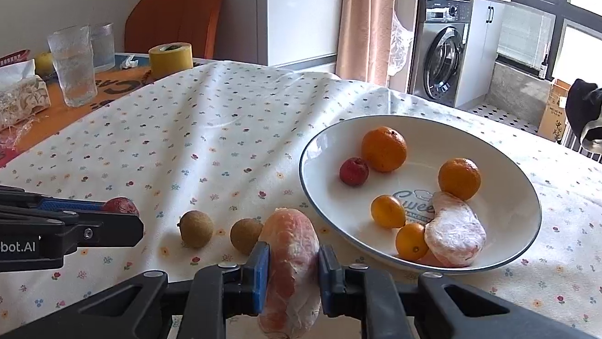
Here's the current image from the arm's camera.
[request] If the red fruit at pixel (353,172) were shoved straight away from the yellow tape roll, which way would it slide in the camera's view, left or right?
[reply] right
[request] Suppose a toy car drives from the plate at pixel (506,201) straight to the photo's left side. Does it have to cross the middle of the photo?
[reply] yes
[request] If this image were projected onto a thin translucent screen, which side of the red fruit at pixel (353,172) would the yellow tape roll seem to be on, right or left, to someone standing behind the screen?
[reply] right
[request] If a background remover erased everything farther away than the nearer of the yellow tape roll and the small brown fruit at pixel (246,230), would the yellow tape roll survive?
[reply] no
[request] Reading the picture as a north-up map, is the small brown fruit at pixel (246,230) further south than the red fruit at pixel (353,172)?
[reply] yes
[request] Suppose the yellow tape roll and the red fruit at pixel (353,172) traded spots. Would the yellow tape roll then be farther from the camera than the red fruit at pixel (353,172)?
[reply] no
